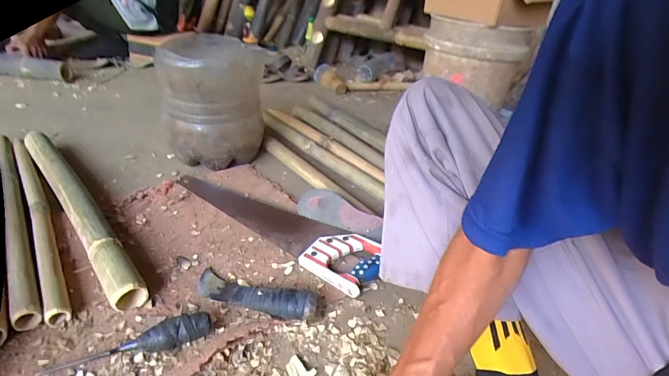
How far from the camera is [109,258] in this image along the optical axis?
0.554 metres

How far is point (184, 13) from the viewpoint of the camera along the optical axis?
2.427 metres

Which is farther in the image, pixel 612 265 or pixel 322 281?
pixel 322 281

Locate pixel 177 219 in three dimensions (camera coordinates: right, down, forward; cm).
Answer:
(-30.8, 6.1, 72.8)

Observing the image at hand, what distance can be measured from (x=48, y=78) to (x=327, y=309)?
4.425 ft

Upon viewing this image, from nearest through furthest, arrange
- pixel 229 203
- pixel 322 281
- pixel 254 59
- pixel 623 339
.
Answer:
pixel 623 339
pixel 322 281
pixel 229 203
pixel 254 59

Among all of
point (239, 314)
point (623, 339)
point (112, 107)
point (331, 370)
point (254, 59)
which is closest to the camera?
point (623, 339)

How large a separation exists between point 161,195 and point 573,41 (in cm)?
76.9

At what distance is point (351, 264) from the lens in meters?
0.672

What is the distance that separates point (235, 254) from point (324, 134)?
1.663 ft

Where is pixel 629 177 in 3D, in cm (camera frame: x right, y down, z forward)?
(16.7, -0.6, 21.1)

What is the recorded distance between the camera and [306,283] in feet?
2.051

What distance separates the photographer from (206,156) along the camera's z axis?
87.5 cm

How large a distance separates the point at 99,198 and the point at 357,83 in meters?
1.073

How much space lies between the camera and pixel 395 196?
49.1 centimetres

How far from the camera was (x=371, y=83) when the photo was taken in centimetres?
152.1

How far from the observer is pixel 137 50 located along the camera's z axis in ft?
6.012

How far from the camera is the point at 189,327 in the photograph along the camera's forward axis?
0.497 m

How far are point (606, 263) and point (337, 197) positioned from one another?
1.559ft

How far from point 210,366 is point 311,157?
612 millimetres

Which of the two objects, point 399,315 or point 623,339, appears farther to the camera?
point 399,315

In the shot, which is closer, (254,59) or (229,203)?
(229,203)

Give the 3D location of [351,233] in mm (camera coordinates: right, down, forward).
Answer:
(33, 86, 696)
